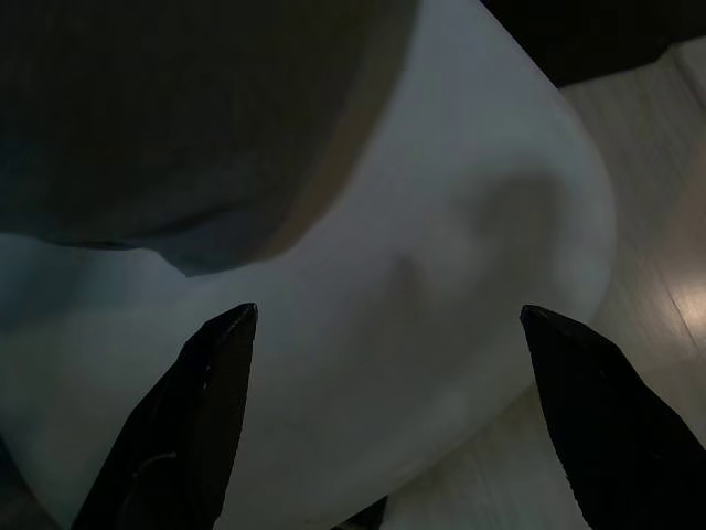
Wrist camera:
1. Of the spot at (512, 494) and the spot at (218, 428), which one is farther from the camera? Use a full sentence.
Of the spot at (218, 428) and the spot at (512, 494), the one sitting further away is the spot at (512, 494).
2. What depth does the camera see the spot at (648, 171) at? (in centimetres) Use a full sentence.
Relative to the camera, the spot at (648, 171) sits at a depth of 68.8 centimeters.
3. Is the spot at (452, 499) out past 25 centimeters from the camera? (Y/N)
Y
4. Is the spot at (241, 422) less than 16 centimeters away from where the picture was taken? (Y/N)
Y
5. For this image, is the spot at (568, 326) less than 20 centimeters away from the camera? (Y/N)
Y
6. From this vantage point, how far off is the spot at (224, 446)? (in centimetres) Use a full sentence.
Looking through the camera, the spot at (224, 446) is about 8.6 centimeters away.
